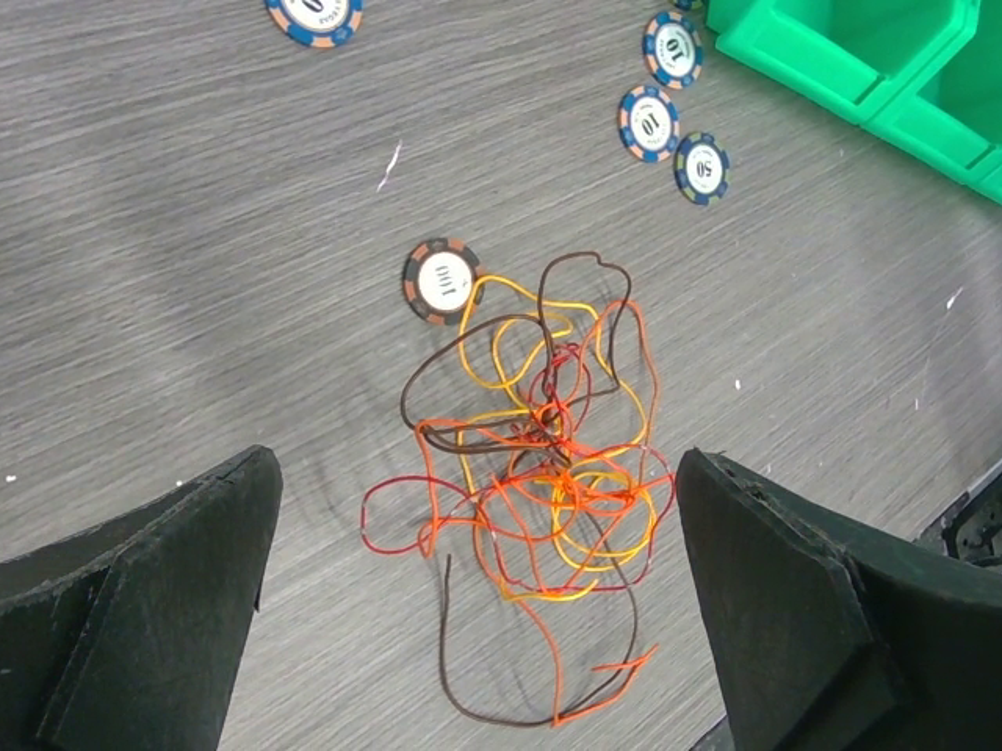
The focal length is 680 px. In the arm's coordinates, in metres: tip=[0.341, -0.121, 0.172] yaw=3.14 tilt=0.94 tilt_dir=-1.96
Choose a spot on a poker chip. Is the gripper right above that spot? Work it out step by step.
Poker chip: pixel (650, 121)
Where the gripper would land: (321, 409)
Gap right in the picture ~ 0.175 m
Gap up in the picture ~ 0.149 m
Picture right, in the arm's axes = (cos(yaw), sin(yaw)) = (cos(3.14), sin(3.14)) = (-1.000, 0.002)
Picture up, in the arm's axes = (-sin(yaw), cos(yaw)) = (-0.002, -1.000)
Move = gap right * picture right + gap up * picture up = 0.175 * (-1.000, 0.002) + 0.149 * (-0.002, -1.000) = (-0.175, -0.149) m
Target = tip + move = (0.341, -0.121) + (-0.175, -0.149) = (0.166, -0.270) m
Distance to move = sqrt((-0.175)**2 + (-0.149)**2) = 0.230 m
Lined up (within 0.02 m)? 0.230 >= 0.02, so no
